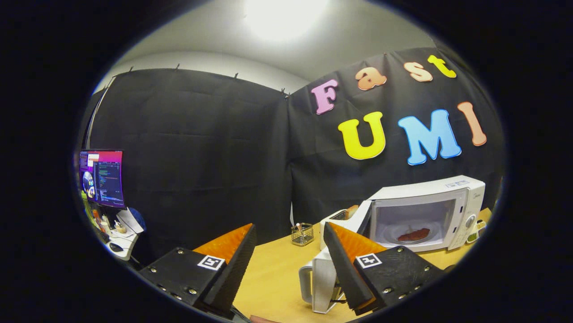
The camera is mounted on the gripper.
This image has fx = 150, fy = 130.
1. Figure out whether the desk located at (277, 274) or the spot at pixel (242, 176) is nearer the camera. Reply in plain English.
Depth-wise, of the spot at pixel (242, 176) and the desk located at (277, 274), the nearer is the desk located at (277, 274).
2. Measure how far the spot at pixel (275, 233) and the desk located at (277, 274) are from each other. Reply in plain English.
The direct distance between the spot at pixel (275, 233) and the desk located at (277, 274) works out to 0.641 metres.
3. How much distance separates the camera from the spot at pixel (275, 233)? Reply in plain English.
Measured from the camera, the spot at pixel (275, 233) is 0.975 metres away.
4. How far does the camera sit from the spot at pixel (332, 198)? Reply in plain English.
The spot at pixel (332, 198) has a depth from the camera of 0.907 metres.
